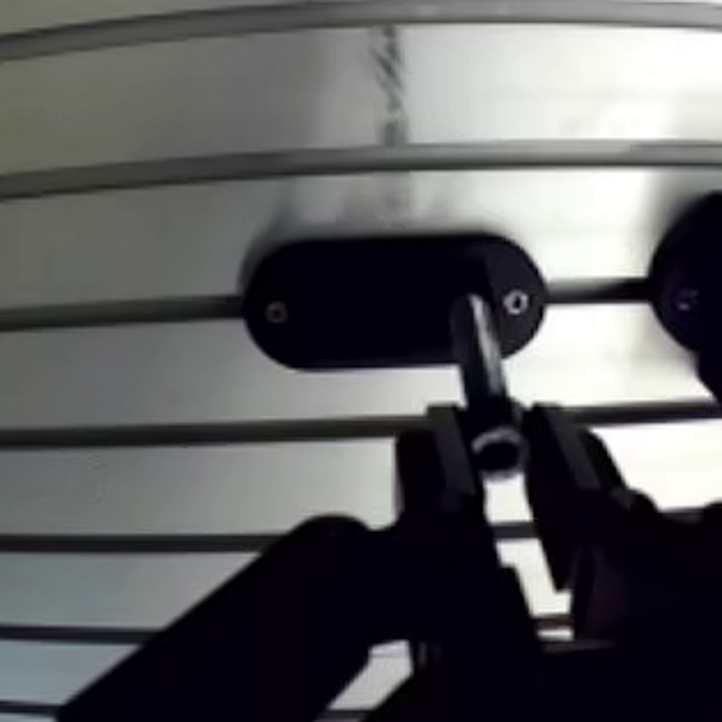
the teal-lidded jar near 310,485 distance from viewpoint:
no teal-lidded jar in view
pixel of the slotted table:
14,191
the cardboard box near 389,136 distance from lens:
cardboard box not found
